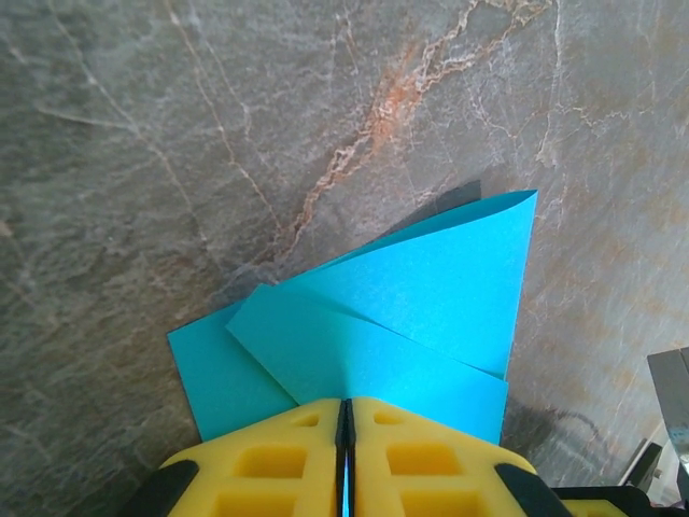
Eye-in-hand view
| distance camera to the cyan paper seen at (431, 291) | 9.6 centimetres |
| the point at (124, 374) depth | 6.1 centimetres |
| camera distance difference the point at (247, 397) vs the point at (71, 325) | 2.0 centimetres |
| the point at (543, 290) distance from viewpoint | 14.9 centimetres |
